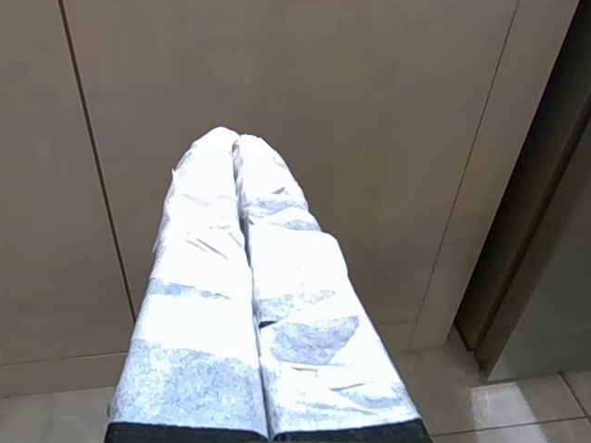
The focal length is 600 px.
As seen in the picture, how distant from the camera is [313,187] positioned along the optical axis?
0.77 metres

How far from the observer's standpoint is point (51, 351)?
0.93 meters

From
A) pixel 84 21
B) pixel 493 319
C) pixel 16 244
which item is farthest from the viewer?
pixel 493 319

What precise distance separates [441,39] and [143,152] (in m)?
0.35

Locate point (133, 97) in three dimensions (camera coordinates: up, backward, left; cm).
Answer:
(13.4, -62.3, 17.5)

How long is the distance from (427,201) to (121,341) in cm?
50.5

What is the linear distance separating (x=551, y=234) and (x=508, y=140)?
135 mm

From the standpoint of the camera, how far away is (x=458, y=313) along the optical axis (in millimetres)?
1108

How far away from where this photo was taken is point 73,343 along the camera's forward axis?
0.92 metres

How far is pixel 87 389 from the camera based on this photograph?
1.02 m

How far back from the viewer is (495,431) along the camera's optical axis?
3.375 ft

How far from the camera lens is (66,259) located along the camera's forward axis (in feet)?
2.56

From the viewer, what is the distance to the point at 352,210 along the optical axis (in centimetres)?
82.2

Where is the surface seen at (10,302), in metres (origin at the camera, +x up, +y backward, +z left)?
(-0.121, -0.823, 0.416)

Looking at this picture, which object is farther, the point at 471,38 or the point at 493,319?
the point at 493,319

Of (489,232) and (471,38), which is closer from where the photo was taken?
(471,38)

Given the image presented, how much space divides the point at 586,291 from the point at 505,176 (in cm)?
21.3

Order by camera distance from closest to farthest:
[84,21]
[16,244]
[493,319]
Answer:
[84,21]
[16,244]
[493,319]

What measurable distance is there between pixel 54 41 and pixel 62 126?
0.10 meters

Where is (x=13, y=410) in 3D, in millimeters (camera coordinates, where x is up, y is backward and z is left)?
(-330, -980, 487)

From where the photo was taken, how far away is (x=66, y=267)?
31.18 inches

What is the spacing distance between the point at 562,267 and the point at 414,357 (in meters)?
0.34
